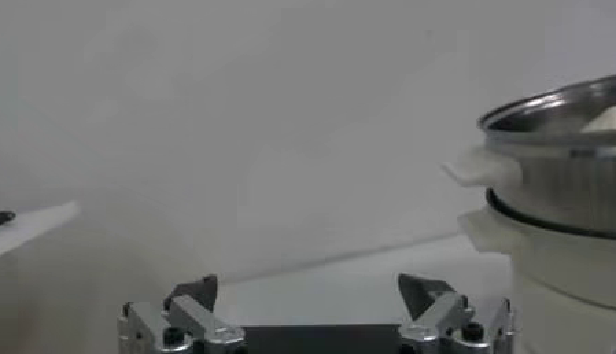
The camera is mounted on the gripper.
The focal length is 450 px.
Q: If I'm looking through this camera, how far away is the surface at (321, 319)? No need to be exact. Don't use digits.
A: Fifty-seven centimetres.
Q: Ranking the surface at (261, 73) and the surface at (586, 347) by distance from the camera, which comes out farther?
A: The surface at (261, 73).
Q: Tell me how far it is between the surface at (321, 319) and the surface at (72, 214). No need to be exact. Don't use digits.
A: Thirty-eight centimetres.
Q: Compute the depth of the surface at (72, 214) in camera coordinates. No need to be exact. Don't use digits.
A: Sixty-three centimetres.
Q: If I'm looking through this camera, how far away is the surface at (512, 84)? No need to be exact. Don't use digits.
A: Sixty-nine centimetres.
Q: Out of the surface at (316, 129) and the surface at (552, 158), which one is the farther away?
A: The surface at (316, 129).
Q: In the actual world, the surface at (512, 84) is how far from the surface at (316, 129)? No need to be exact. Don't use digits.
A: Thirty centimetres.
